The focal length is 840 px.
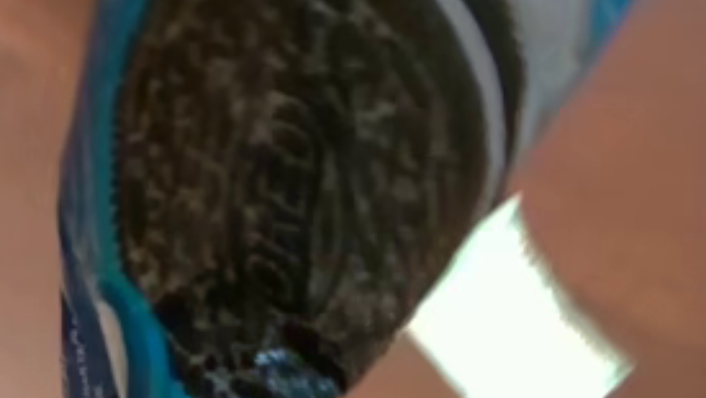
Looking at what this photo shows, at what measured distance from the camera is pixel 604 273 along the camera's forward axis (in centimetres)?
56.5

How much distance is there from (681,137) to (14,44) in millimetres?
443

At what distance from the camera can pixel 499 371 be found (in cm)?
52.0

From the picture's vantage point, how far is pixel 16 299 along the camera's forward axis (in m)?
0.383

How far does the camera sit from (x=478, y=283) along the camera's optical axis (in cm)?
51.7

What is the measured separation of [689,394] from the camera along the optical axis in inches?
23.38

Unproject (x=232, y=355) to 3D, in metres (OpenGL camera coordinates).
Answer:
(-0.010, -0.013, -0.069)

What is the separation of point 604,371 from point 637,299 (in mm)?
53

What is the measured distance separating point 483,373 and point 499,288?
50mm

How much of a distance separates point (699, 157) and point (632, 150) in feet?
0.196

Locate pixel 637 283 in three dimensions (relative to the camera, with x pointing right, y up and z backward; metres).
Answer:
(0.176, -0.052, -0.578)

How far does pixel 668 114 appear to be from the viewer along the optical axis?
0.602m

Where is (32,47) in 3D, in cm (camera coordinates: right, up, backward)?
(-15.9, 7.5, -39.1)

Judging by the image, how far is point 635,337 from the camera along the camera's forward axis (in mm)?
574

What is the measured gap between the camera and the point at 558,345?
1.781ft

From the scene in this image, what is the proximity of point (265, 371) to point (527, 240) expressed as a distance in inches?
18.87

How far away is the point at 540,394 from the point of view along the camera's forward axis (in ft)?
1.752
